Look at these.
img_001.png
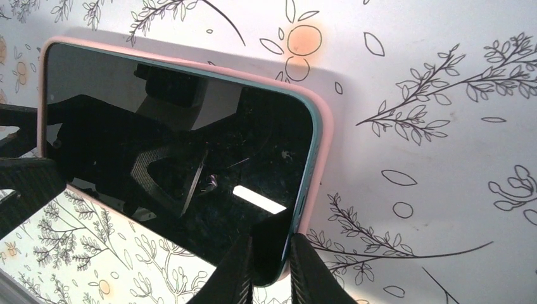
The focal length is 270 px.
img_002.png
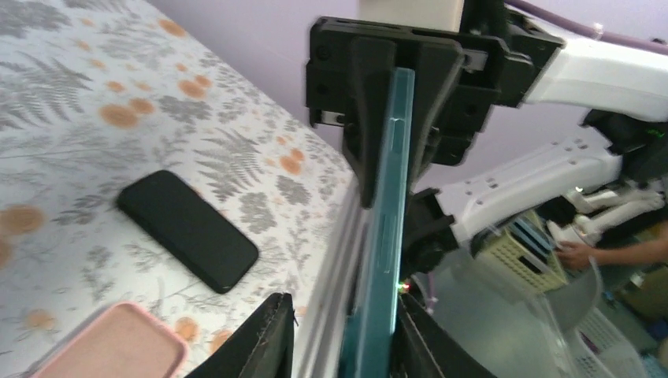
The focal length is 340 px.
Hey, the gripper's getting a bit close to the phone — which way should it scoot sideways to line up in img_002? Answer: left
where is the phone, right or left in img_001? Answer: left
